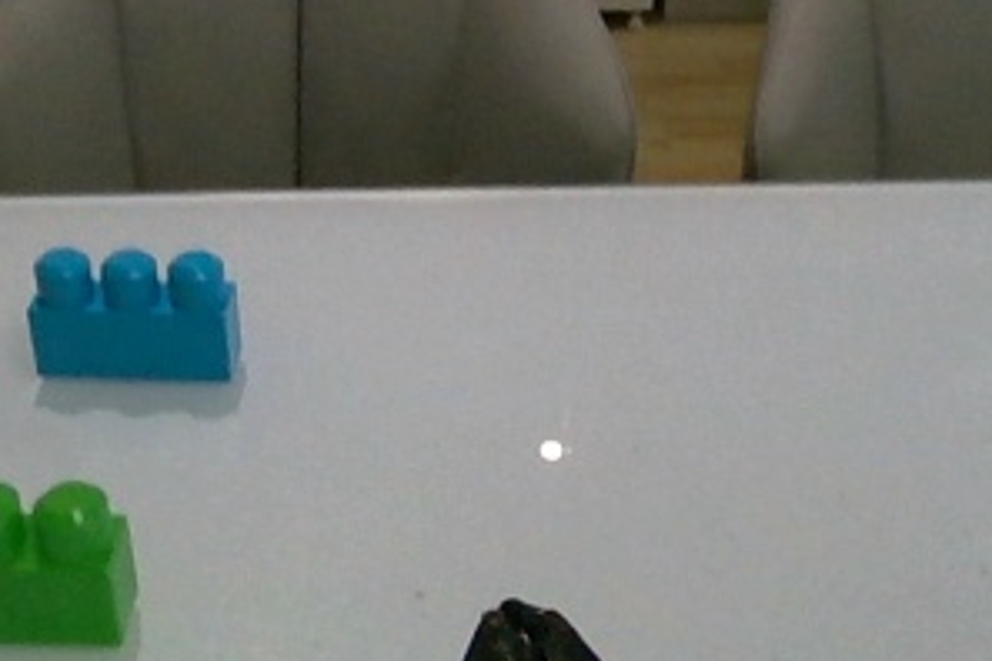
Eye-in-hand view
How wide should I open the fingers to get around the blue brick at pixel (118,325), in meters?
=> The span of the blue brick at pixel (118,325) from edge to edge is 0.063 meters.
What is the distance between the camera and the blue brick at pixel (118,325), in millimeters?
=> The distance between the lens and the blue brick at pixel (118,325) is 639 millimeters.
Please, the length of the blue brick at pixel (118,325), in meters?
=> At its longest, the blue brick at pixel (118,325) measures roughly 0.101 meters.
